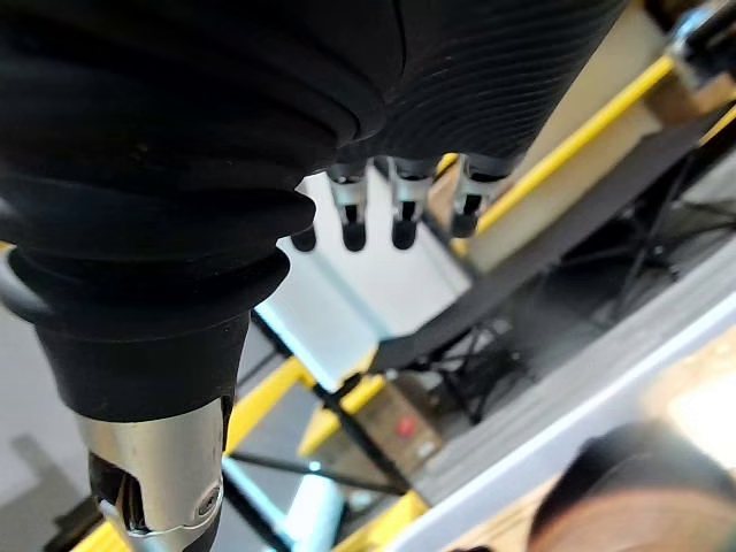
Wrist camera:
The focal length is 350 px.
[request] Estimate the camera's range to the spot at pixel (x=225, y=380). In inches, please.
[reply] approximately 3.2 in
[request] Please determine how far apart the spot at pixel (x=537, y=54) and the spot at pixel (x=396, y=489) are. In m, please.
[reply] approximately 1.131 m
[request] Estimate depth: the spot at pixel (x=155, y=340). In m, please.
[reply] approximately 0.064 m
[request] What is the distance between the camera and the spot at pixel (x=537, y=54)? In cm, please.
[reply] approximately 6.5 cm
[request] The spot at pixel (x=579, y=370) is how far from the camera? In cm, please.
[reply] approximately 118.9 cm
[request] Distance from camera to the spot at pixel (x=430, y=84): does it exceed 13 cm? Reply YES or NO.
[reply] NO
